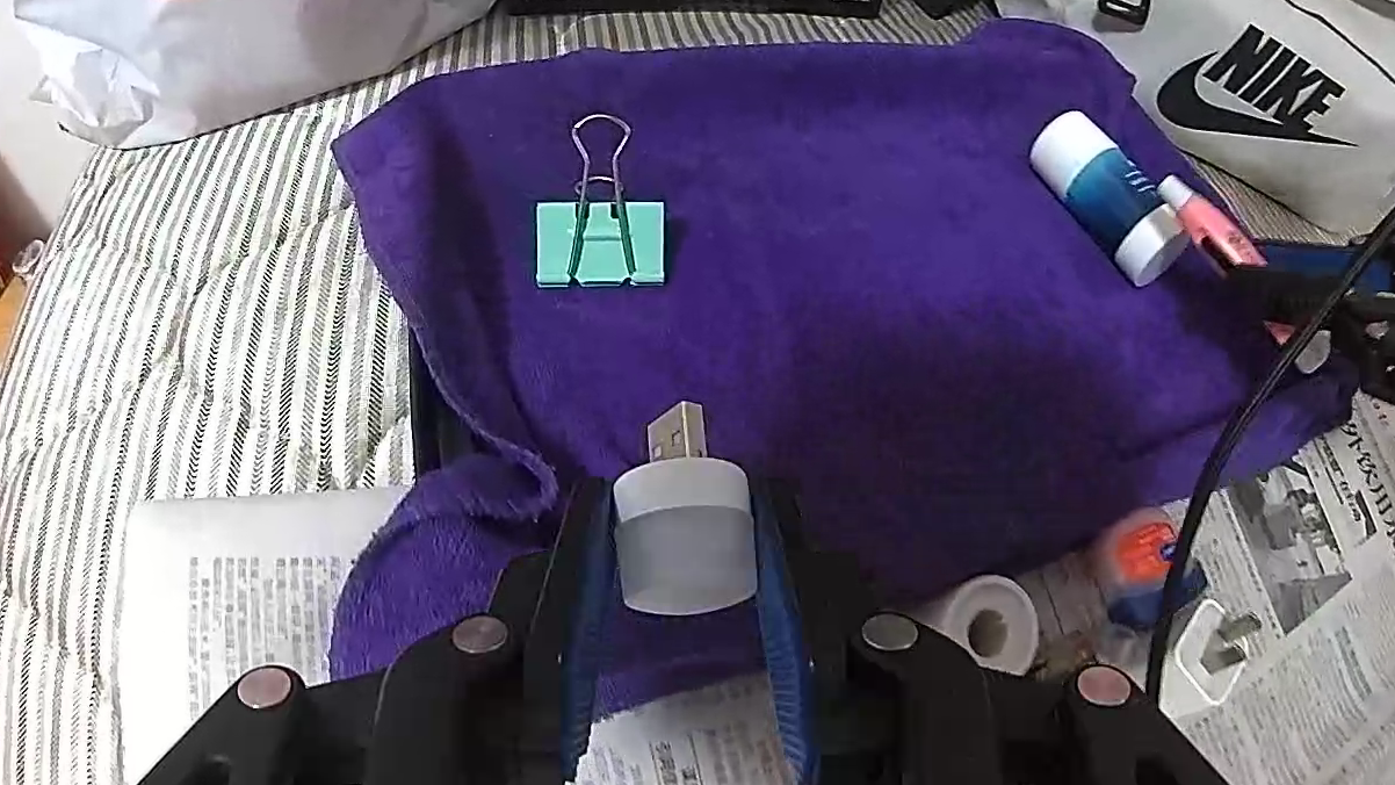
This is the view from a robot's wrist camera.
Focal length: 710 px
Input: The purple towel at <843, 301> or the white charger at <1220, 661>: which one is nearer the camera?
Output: the white charger
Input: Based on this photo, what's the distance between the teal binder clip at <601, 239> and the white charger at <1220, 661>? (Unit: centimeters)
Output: 23.2 cm
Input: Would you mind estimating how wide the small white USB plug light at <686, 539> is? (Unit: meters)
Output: 0.022 m
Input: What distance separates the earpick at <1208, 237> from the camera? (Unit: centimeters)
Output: 19.5 cm
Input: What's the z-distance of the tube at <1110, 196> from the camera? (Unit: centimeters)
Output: 25.2 cm
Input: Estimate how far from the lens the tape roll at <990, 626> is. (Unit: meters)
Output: 0.149 m
